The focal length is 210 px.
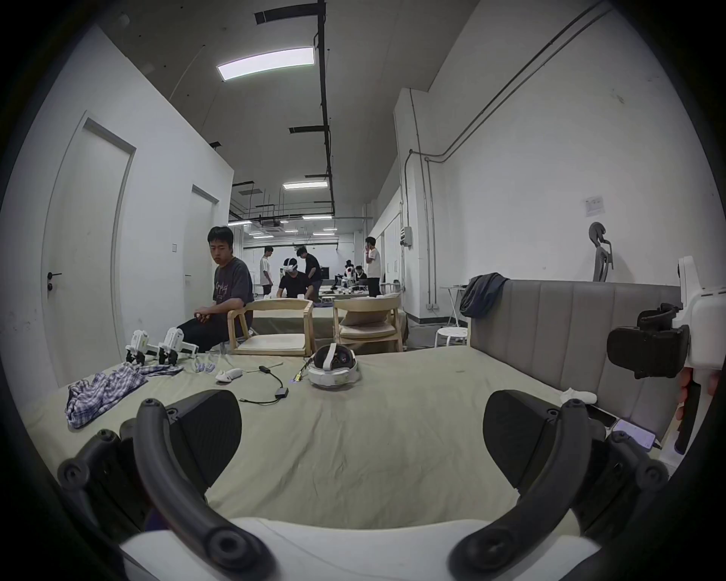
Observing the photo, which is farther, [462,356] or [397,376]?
[462,356]

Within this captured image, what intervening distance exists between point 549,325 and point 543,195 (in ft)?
6.405

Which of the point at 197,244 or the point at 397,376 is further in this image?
the point at 197,244

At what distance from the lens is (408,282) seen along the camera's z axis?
4.412 metres

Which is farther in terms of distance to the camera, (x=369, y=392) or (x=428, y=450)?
(x=369, y=392)

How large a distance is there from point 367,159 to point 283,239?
4049mm

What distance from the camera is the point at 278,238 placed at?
7.203 metres

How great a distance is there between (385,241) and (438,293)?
2.913 metres

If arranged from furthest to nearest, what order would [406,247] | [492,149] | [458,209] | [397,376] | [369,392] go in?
[406,247] → [458,209] → [492,149] → [397,376] → [369,392]

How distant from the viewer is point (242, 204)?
7.478 meters

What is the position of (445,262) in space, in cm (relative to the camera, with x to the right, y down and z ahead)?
(151.0, -53.4, 376.3)

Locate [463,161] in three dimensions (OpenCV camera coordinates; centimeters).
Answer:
(168.3, -218.0, 294.3)

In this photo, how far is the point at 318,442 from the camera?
1.407 feet

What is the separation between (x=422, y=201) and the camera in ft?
12.191

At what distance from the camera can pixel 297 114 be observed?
13.503 feet

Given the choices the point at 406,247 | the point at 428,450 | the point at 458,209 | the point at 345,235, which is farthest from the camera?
the point at 345,235

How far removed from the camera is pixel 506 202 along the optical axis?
2.183 meters

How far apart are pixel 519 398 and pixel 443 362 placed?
0.943m

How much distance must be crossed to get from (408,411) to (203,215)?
12.113 ft

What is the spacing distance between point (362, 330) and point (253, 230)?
715.3cm

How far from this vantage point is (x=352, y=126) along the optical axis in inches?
191.62

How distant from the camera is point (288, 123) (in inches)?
173.94

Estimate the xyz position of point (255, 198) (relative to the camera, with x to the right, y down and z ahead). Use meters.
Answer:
(-4.385, -3.766, 7.503)
